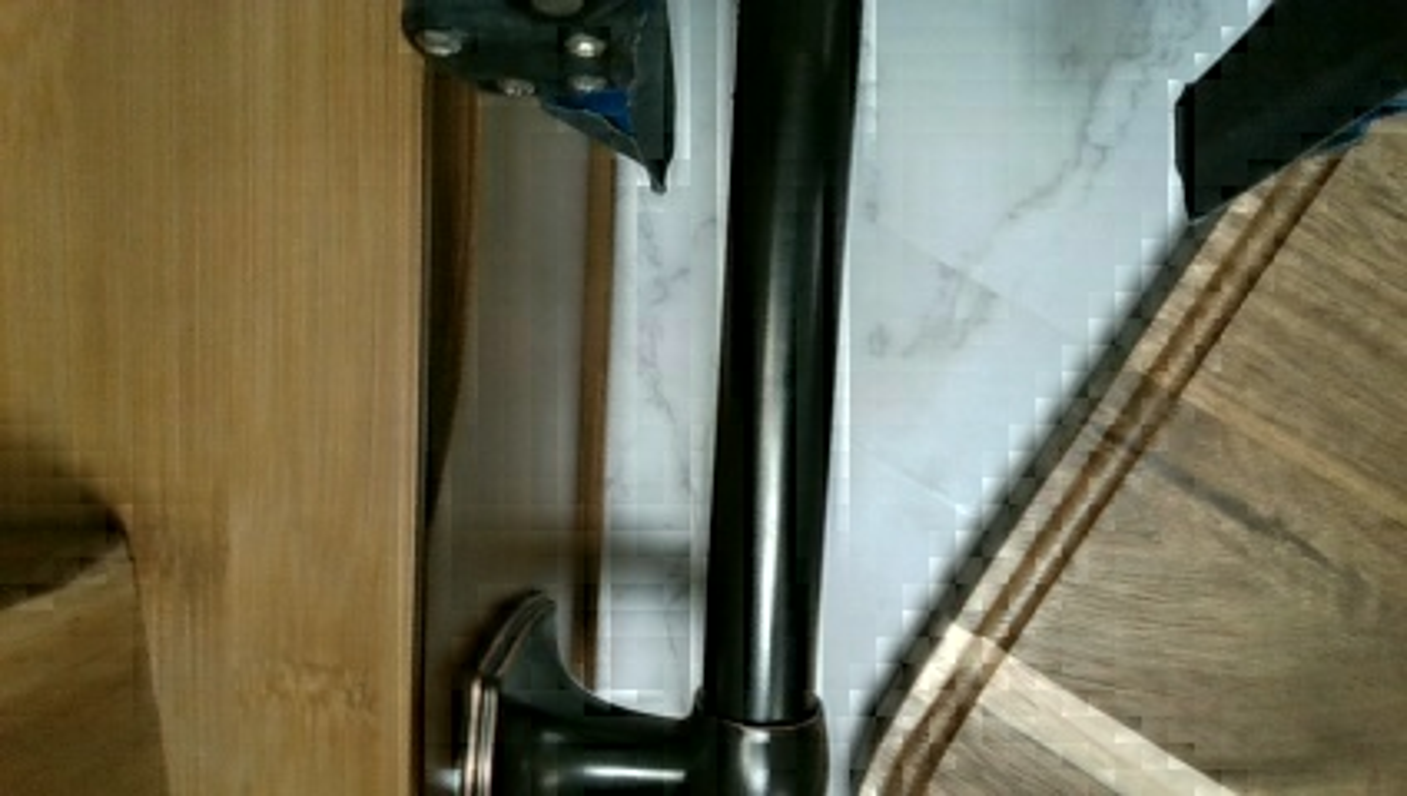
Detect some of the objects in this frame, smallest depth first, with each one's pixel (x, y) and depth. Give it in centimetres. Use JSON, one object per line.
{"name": "dark bronze metal bar", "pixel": [794, 61], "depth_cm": 17.3}
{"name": "wooden cutting board", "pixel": [1199, 588], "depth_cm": 24.1}

